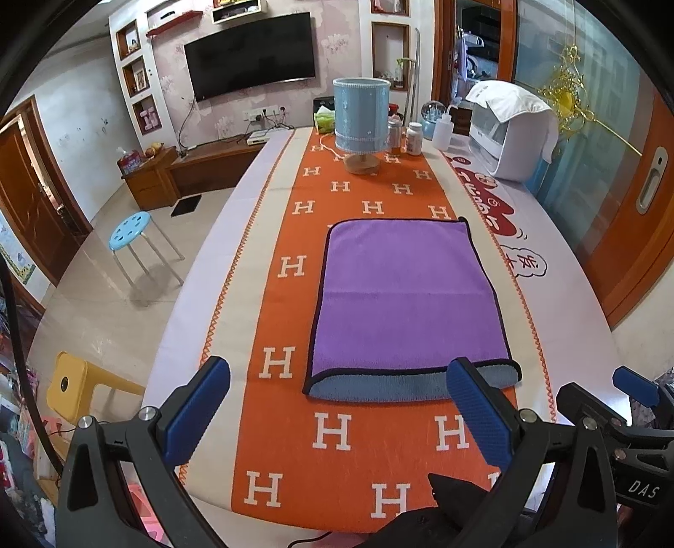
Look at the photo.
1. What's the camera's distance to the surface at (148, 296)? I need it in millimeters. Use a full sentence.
From where the picture was taken, the surface at (148, 296) is about 1379 mm away.
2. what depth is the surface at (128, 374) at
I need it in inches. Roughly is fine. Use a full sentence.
The surface at (128, 374) is at a depth of 42 in.
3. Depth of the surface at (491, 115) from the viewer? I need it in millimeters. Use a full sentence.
In camera coordinates, the surface at (491, 115) has a depth of 538 mm.
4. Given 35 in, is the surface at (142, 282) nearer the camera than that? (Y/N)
N
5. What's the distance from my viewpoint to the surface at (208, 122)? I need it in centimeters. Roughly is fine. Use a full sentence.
Seen from the camera, the surface at (208, 122) lies at a depth of 184 cm.
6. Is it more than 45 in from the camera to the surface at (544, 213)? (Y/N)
N
